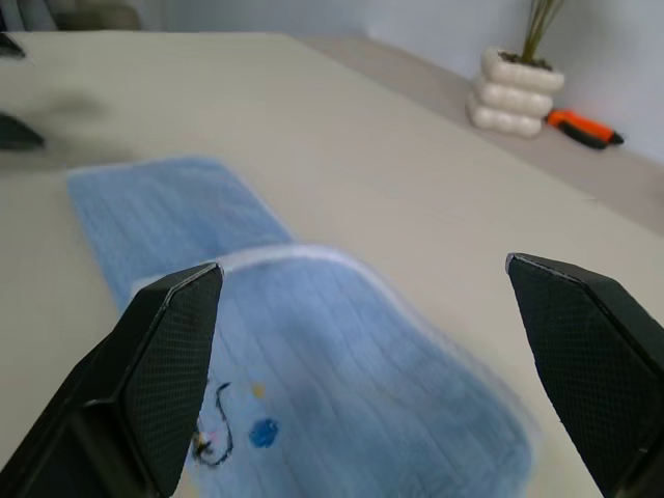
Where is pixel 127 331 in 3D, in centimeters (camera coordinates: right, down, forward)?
(-3.2, 1.3, 6.5)

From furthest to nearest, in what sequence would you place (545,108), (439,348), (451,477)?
(545,108)
(439,348)
(451,477)

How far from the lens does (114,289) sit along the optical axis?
0.215 meters

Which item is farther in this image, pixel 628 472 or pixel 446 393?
pixel 446 393

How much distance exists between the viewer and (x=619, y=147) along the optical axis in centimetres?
53.4

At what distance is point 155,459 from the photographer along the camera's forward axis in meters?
0.063

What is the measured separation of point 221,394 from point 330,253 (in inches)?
3.83

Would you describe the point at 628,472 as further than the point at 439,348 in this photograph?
No

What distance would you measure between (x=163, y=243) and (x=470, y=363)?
7.14 inches

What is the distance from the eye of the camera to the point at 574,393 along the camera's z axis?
7.5 cm

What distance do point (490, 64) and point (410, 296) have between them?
0.375m

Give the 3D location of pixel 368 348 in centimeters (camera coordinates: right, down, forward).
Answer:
(2.0, 4.9, 19.9)

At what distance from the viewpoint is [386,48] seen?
2.470 feet

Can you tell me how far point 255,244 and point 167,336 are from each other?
18.0 centimetres

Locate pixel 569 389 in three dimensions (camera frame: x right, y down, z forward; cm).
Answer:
(4.6, 2.7, 7.7)

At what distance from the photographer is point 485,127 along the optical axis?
1.657 feet

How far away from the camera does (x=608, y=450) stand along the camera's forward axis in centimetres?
6.6

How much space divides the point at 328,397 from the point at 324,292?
6.0cm

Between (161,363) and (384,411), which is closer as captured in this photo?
(161,363)

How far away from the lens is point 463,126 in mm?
503

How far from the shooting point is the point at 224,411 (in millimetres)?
167

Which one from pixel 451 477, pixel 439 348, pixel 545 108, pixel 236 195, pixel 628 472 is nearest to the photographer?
pixel 628 472
